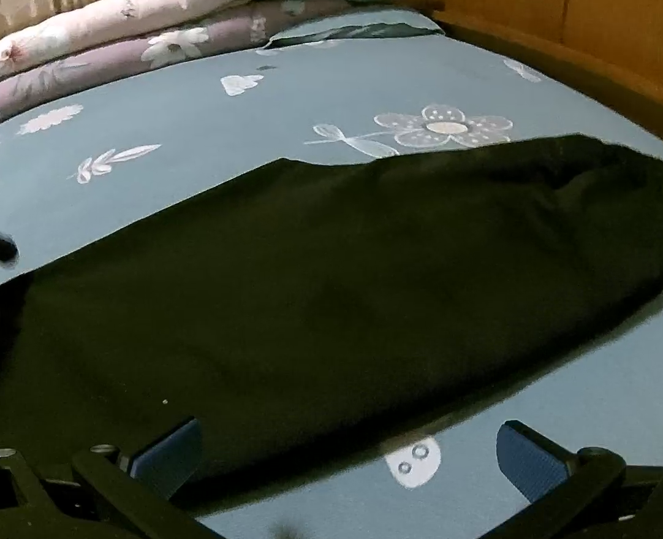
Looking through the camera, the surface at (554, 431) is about 20.0 centimeters away.
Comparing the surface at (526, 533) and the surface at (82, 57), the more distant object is the surface at (82, 57).
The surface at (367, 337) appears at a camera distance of 23.9 centimeters.
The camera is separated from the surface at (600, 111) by 56.2 centimeters.
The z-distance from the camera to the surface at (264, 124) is 53.8 centimeters.
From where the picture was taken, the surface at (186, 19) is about 94.4 centimeters away.
